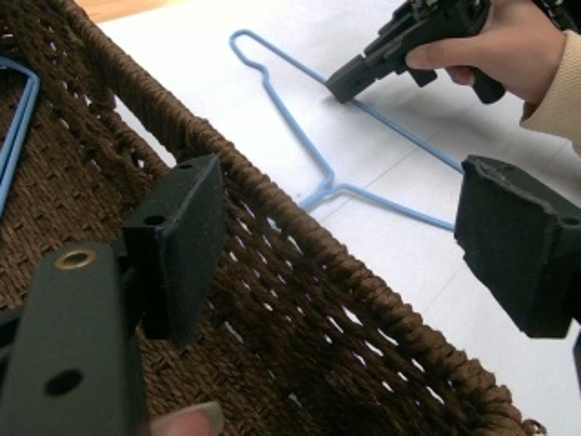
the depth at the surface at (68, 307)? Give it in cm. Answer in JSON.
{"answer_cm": 6.5}
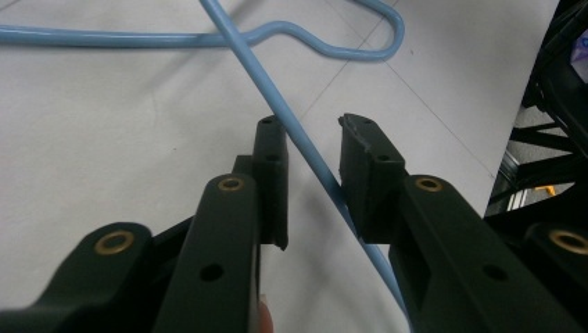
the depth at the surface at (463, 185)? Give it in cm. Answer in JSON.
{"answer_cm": 15.7}
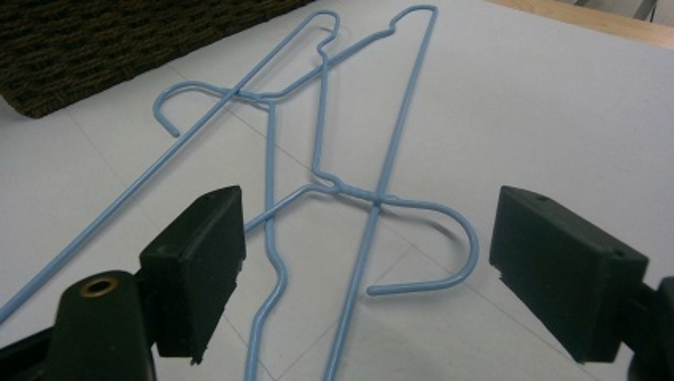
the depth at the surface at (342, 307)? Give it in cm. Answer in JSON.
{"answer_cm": 16.3}
